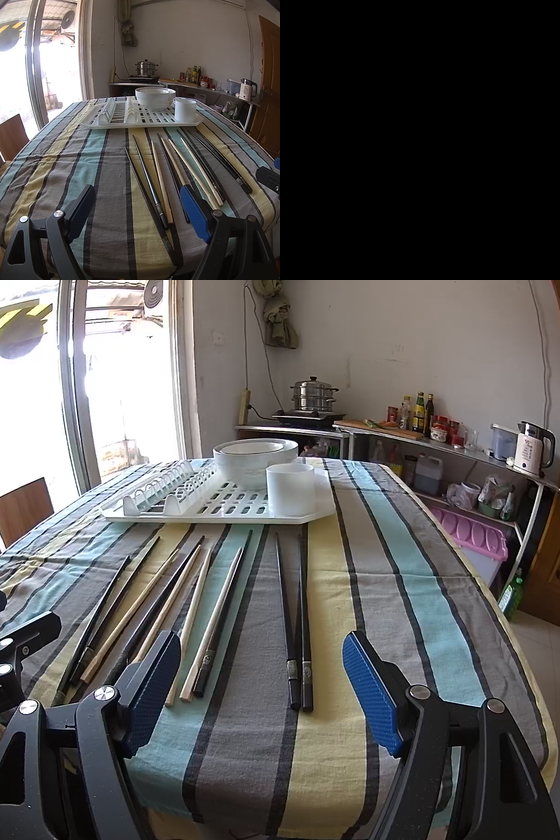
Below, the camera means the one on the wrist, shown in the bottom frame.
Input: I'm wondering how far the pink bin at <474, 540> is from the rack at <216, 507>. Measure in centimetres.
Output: 129.1 cm.
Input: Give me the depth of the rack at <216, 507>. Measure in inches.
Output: 16.9 in.
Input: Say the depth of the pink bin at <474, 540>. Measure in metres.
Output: 1.163 m.
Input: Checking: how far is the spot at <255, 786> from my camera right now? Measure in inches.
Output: 4.8 in.
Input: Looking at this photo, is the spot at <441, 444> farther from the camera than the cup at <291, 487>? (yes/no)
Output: Yes.
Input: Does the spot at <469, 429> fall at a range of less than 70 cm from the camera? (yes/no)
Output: No.
